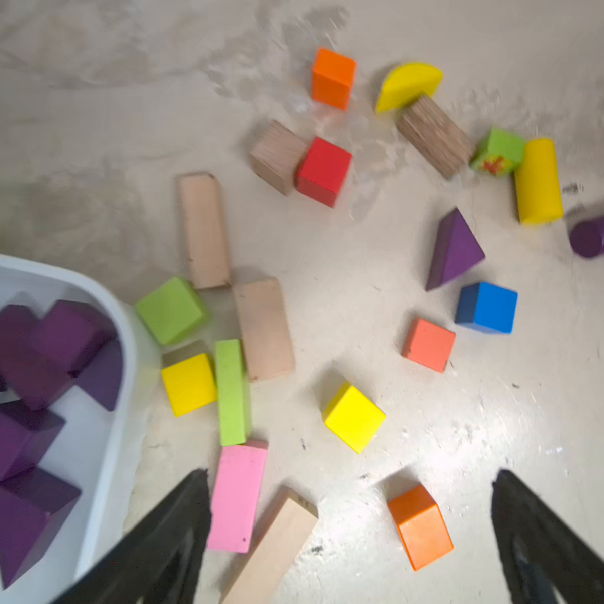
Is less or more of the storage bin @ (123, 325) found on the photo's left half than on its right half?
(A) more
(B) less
A
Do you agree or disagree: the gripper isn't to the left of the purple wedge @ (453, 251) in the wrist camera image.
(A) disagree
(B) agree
A
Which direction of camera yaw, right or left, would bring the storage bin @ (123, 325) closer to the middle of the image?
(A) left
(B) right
A
